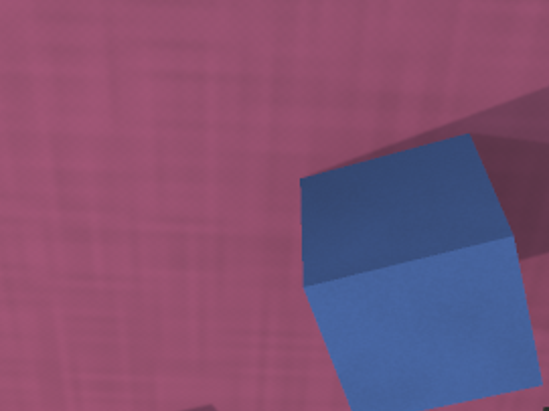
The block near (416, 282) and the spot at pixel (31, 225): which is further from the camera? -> the spot at pixel (31, 225)
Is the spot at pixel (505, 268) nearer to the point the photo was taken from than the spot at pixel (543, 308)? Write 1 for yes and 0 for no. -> 1
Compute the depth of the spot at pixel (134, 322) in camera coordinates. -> 19.5 centimeters
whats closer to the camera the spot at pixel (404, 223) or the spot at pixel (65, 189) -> the spot at pixel (404, 223)
